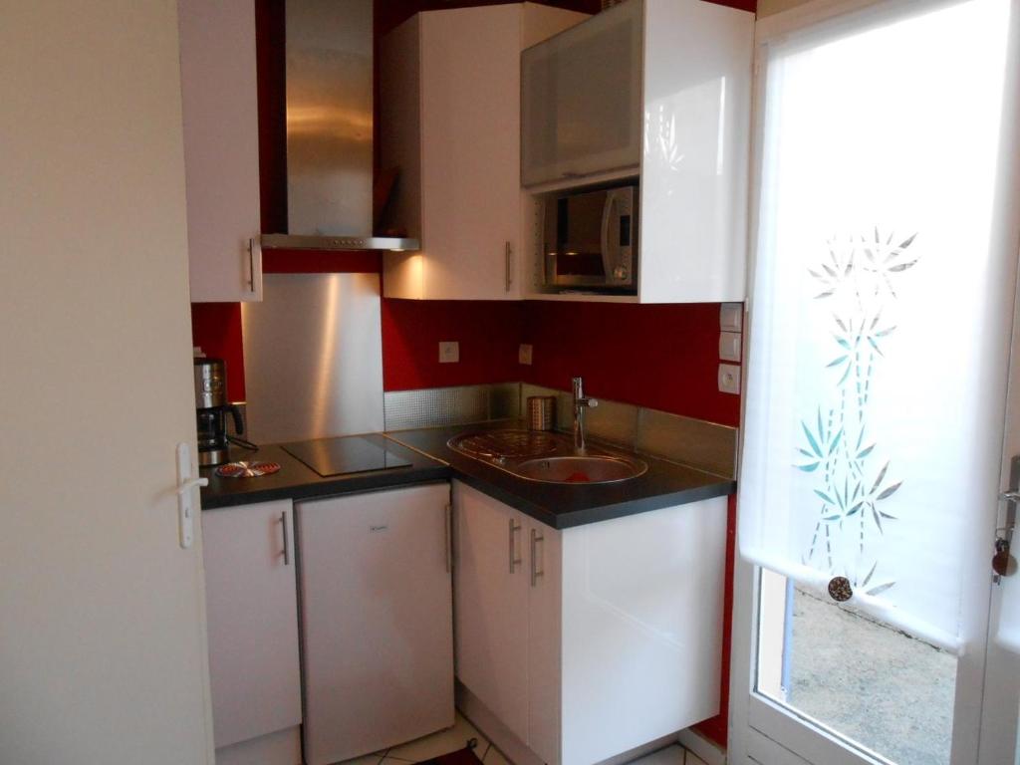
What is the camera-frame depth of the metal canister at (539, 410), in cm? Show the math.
Edges: (541, 395), (541, 431)
True span across the line of sight ≈ 14.0 cm
Apparent span = 431 − 395 = 36 px
Focal length ≈ 800 px
Depth = focal length × true span ÷ apparent span = 800 × 14.0 ÷ 36 = 311.1 cm
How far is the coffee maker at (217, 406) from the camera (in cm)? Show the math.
Edges: (216, 358), (222, 464)
True span across the line of sight ≈ 33.7 cm
Apparent span = √((222 − 216)² + (464 − 358)²) = 106 px
Depth = focal length × true span ÷ apparent span = 800 × 33.7 ÷ 106 = 254.3 cm
